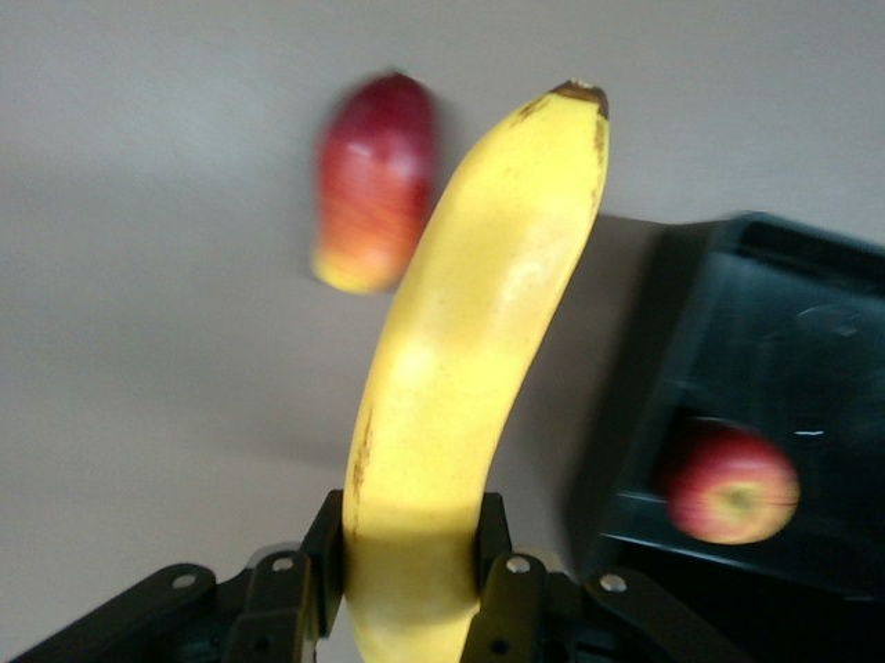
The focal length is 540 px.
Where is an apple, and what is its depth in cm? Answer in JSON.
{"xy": [726, 484], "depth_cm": 30.7}
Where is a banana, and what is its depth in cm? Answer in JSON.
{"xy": [487, 276], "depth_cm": 11.8}
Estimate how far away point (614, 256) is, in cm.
34.1
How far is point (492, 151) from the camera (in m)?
0.121
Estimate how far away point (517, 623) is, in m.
0.090
